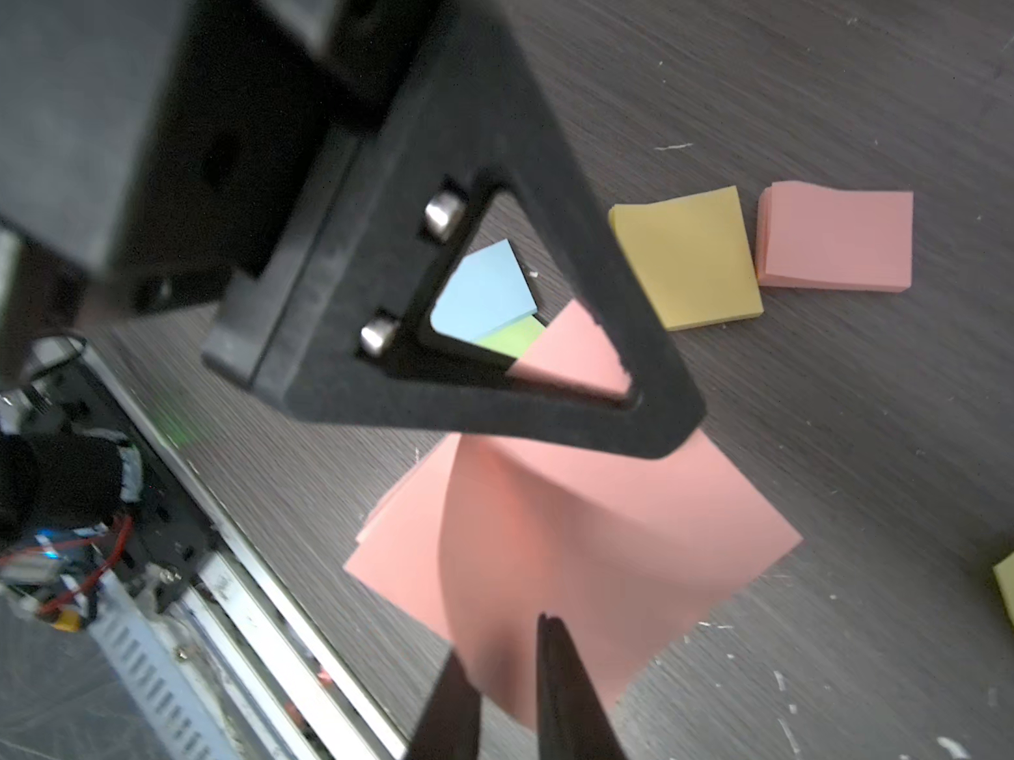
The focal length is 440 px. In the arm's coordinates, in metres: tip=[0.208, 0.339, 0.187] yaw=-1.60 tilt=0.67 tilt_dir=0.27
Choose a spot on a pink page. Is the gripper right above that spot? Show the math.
Pink page: pixel (835, 236)
Going straight down, the gripper lands at: (529, 625)
Gap right in the image ≈ 0.140 m
Gap up in the image ≈ 0.153 m
Image right, in the arm's axes = (cos(yaw), sin(yaw)) = (cos(-1.60), sin(-1.60)) = (-0.029, -1.000)
Image up, in the arm's axes = (-sin(yaw), cos(yaw)) = (1.000, -0.029)
Move = gap right * image right + gap up * image up = 0.140 * (-0.029, -1.000) + 0.153 * (1.000, -0.029) = (0.149, -0.144) m
New position = tip + move = (0.208, 0.339) + (0.149, -0.144) = (0.357, 0.195) m
Distance to move = sqrt(0.149^2 + (-0.144)^2) = 0.207 m
Lined up (within 0.02 m)? 0.207 >= 0.02, so no
